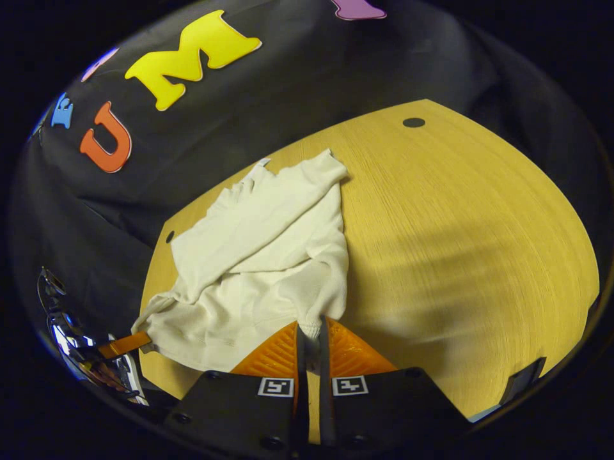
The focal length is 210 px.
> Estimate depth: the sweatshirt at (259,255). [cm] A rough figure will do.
That's 31 centimetres.
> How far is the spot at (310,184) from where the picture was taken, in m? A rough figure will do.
I'd estimate 0.36 metres.
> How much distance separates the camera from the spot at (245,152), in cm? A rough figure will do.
I'd say 59 centimetres.
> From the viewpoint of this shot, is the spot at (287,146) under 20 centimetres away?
nope
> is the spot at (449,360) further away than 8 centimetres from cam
yep
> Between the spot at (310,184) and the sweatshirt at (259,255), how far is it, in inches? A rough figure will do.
Just about 7 inches.
